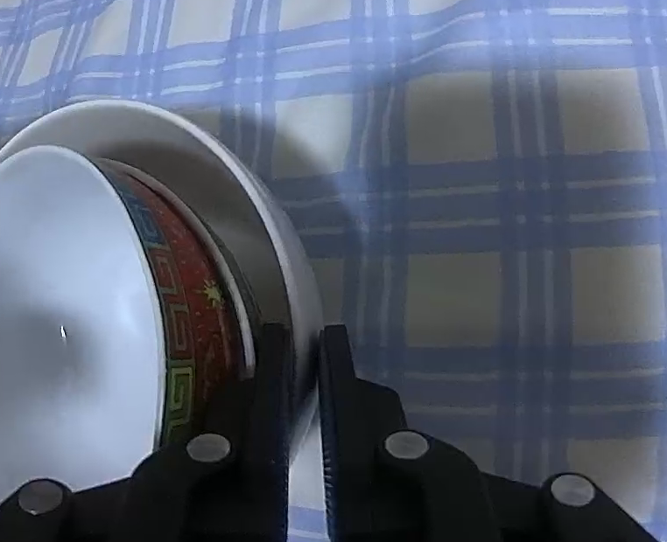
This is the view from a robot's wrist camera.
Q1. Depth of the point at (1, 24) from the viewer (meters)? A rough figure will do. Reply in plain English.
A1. The range from the camera to the point at (1, 24) is 0.24 m.

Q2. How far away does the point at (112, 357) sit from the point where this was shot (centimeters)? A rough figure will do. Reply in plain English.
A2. The depth of the point at (112, 357) is 15 cm.

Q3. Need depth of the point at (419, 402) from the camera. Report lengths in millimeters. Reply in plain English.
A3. Seen from the camera, the point at (419, 402) lies at a depth of 159 mm.

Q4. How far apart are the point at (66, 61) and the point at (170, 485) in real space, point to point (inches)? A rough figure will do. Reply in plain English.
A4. The actual distance between the point at (66, 61) and the point at (170, 485) is close to 9 in.

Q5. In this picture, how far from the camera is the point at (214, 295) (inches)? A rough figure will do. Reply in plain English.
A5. The point at (214, 295) has a depth from the camera of 5 in.

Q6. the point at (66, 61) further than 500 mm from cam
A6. no

